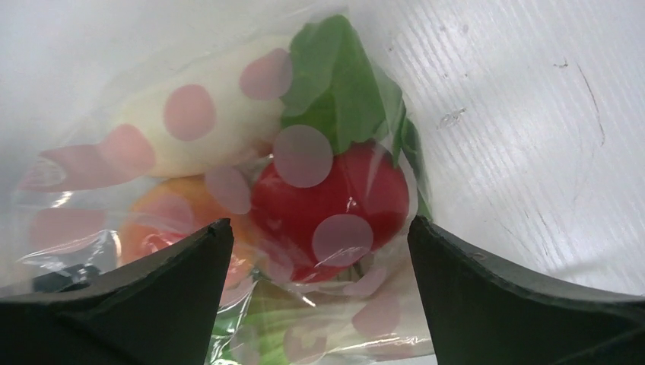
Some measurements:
Prompt: How far off is the surface at column 417, row 33 from whoever took this picture? No need to be exact.
Response: About 18 cm.

Prompt: Give me the range from the camera to the surface at column 370, row 21. No need to be exact.
Response: Estimated at 18 cm.

Prompt: Less than 34 cm between the lens and the surface at column 68, row 37? Return a boolean.
Response: True

Prompt: From this vantage point, how far off is the surface at column 176, row 249? No need to be exact.
Response: It's about 10 cm away.

Prompt: Depth check: is the surface at column 522, row 313 in front of the surface at column 444, row 97 from the camera's point of view? Return a boolean.
Response: True

Prompt: Let me know the depth of the surface at column 166, row 42. No need to be exact.
Response: About 20 cm from the camera.

Prompt: Now find how far the surface at column 417, row 33 is from the surface at column 522, row 313. No need to be exact.
Response: About 16 cm.

